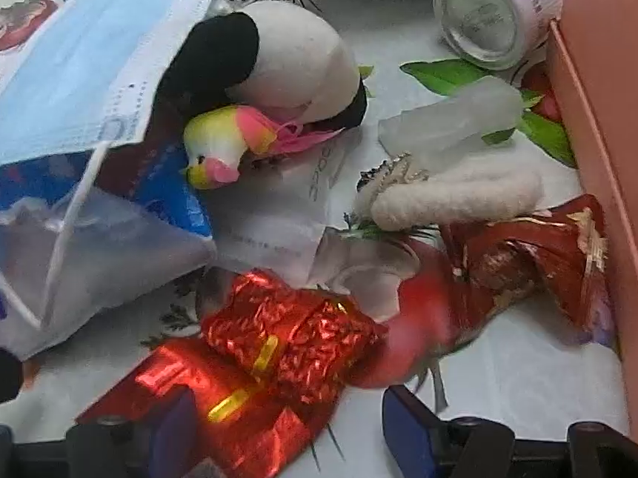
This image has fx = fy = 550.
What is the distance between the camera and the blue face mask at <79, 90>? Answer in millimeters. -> Depth: 174 mm.
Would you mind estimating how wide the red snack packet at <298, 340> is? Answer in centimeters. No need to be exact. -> Maybe 5 cm.
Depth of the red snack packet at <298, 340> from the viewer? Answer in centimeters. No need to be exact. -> 18 cm.
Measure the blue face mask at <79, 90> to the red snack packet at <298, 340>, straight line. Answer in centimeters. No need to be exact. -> Just about 11 cm.
